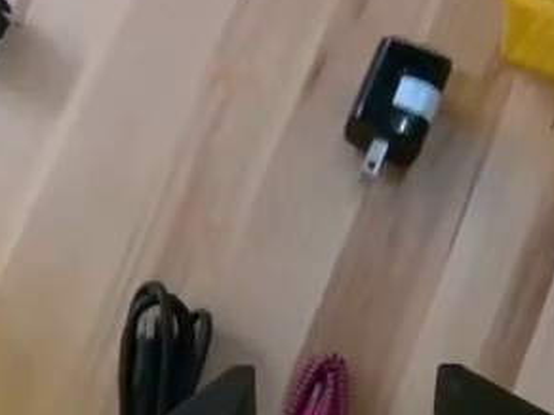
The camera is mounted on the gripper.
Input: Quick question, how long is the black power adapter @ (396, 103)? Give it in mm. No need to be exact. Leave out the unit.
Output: 56
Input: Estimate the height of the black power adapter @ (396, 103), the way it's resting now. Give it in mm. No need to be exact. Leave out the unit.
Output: 32
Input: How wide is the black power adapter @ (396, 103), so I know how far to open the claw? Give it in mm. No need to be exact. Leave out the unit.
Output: 32
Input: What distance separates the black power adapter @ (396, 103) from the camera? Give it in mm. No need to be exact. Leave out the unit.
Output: 245
